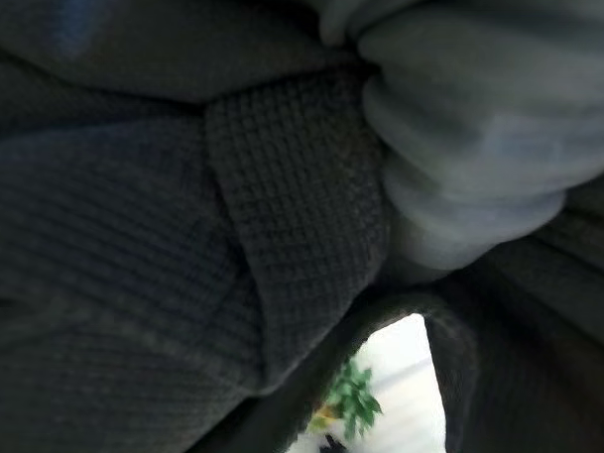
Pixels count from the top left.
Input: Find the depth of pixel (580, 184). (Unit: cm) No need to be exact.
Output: 6 cm
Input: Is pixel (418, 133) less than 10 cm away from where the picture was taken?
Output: yes
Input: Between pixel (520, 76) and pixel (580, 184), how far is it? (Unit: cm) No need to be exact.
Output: 3 cm
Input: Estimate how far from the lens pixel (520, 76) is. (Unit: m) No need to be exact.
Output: 0.04 m
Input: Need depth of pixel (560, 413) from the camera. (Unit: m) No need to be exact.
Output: 0.06 m
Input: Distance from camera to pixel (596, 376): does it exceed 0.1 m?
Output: no
